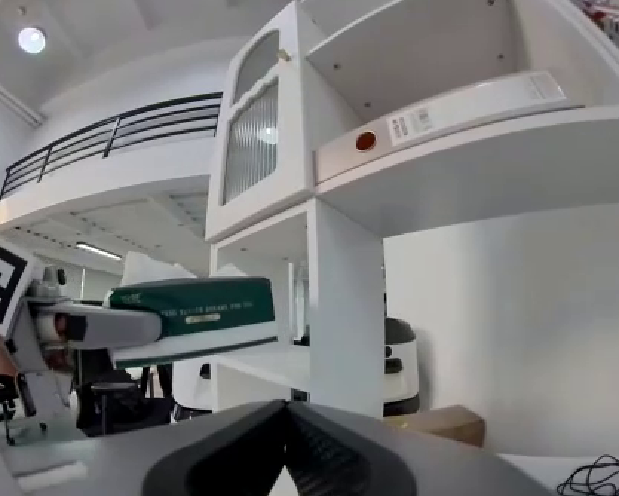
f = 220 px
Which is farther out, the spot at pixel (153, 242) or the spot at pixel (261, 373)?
spot at pixel (153, 242)
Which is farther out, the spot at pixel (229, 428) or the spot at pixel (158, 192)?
spot at pixel (158, 192)
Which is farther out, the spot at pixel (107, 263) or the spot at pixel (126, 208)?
spot at pixel (107, 263)
